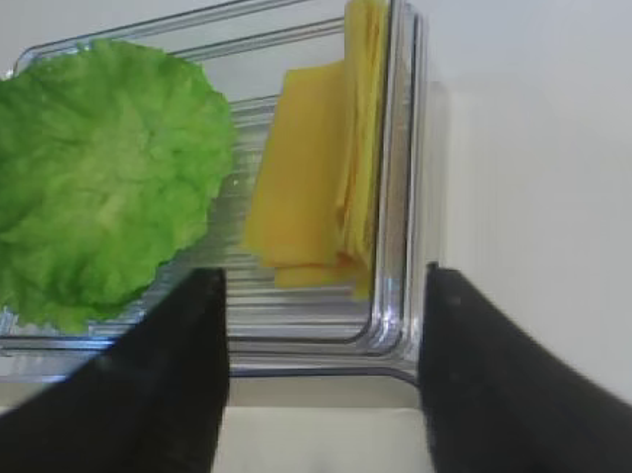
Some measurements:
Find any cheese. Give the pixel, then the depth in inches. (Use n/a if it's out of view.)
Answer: (320, 180), 10.6 in
